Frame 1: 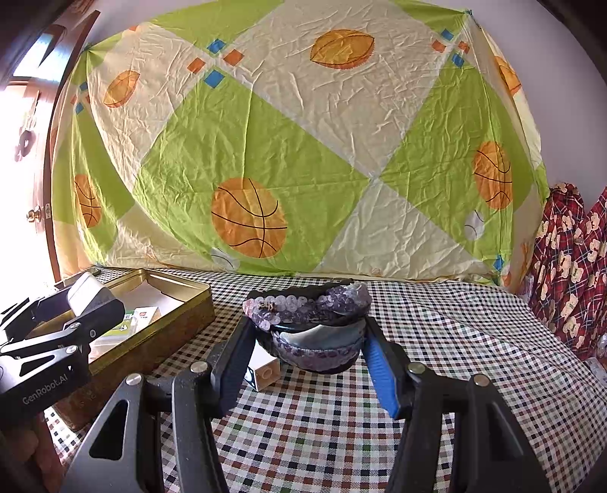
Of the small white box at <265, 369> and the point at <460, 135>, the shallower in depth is the small white box at <265, 369>.
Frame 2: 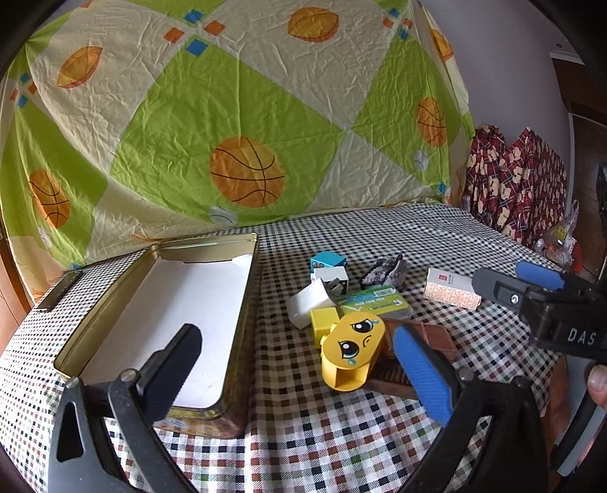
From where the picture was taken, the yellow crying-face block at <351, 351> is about 15.1cm away.
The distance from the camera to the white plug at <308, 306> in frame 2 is 22.8cm.
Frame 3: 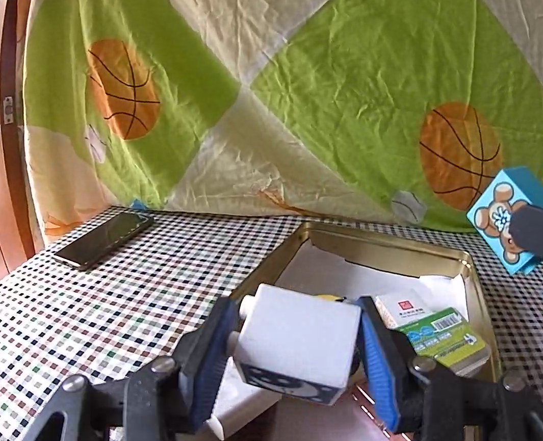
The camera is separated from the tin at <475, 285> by 24.5cm.
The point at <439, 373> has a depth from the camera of 6.8cm.
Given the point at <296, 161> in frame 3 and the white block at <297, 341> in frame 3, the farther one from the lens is the point at <296, 161> in frame 3.
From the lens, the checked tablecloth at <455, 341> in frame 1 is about 26.6cm away.
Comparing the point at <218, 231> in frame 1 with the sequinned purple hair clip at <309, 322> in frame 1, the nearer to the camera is the sequinned purple hair clip at <309, 322> in frame 1.
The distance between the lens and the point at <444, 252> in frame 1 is 43.4cm.
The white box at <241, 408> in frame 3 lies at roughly 14.1cm from the camera.
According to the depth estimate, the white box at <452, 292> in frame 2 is 23.3cm from the camera.
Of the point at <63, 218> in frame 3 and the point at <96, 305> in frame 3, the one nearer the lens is the point at <96, 305> in frame 3.
